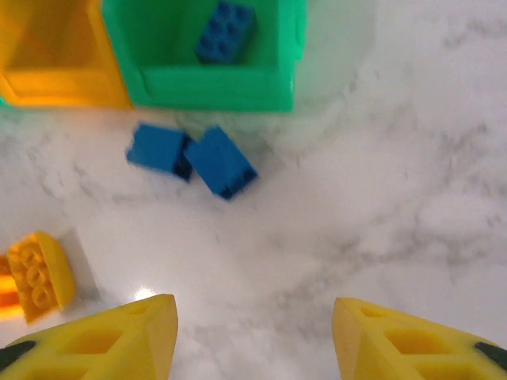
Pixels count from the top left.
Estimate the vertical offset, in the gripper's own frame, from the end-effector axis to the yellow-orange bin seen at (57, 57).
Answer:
2.6in up
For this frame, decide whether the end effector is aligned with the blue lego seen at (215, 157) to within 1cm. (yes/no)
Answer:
no
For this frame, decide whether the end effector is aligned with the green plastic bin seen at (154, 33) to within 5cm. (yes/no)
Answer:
no
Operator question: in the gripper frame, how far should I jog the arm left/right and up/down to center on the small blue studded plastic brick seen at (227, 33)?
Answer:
0.9in to the left / 3.3in up
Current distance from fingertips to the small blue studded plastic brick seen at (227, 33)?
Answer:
approximately 8.4in
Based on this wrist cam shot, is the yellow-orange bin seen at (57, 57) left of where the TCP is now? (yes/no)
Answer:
yes
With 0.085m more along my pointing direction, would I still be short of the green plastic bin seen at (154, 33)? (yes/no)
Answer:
yes
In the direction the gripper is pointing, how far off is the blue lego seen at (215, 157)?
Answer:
approximately 5.1in
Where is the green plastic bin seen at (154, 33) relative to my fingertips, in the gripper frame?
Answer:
3.1in to the left / 3.3in up / 7.7in forward
